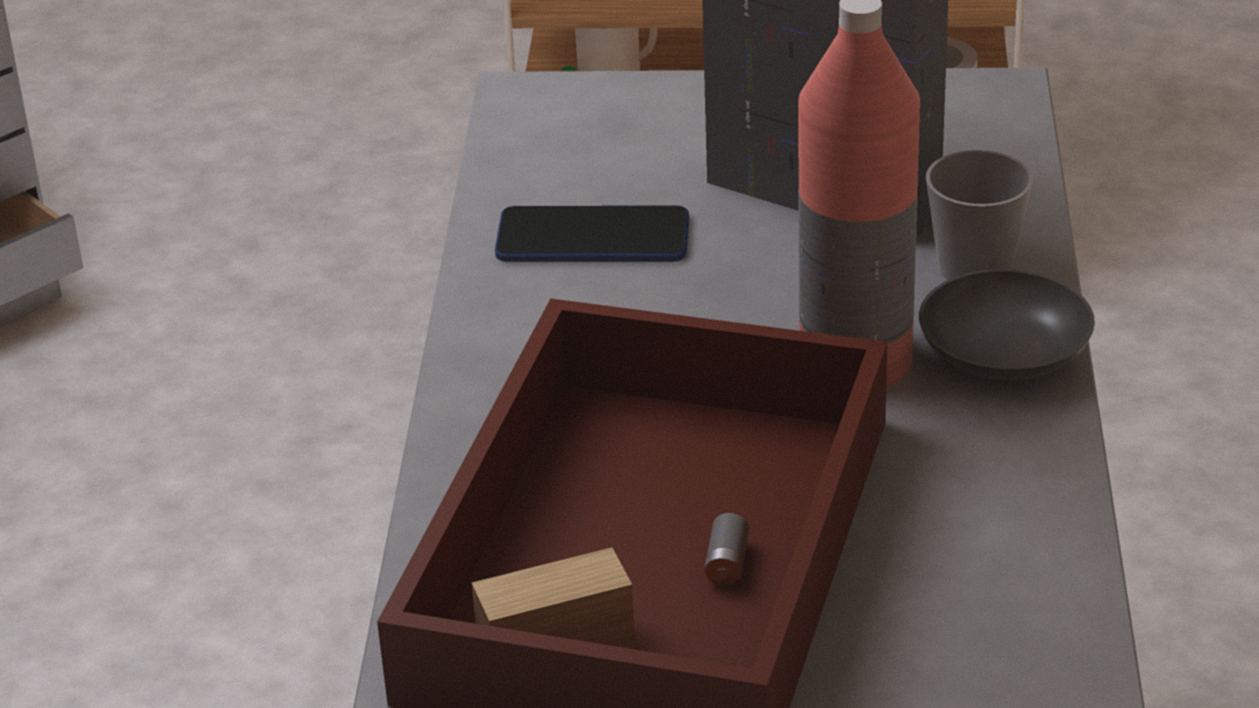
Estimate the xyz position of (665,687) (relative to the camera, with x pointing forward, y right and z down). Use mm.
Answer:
(1682, 23, 212)

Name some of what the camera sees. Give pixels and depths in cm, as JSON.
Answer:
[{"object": "bottle", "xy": [859, 190], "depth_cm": 192.3}, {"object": "cup", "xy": [977, 209], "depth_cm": 207.9}]

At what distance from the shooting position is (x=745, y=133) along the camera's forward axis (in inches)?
87.64

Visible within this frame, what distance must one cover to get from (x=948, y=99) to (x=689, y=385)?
51.0cm

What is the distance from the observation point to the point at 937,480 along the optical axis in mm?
1936

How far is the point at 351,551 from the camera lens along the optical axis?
10.597 feet

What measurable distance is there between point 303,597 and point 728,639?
4.725 feet

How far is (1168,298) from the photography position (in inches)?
141.69

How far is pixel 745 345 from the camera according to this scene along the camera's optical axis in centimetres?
197.3

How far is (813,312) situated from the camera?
6.578ft

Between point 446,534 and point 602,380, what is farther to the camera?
point 602,380

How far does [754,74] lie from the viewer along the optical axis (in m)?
2.188

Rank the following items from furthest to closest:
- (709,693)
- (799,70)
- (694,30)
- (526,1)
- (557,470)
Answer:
(694,30) → (526,1) → (799,70) → (557,470) → (709,693)

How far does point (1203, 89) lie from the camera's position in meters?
4.049

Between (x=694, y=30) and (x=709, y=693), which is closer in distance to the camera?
(x=709, y=693)

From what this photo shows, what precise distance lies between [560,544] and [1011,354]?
1.329 ft

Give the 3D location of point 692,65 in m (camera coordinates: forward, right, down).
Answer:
(3.511, 0.083, -0.383)

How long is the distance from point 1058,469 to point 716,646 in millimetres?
315
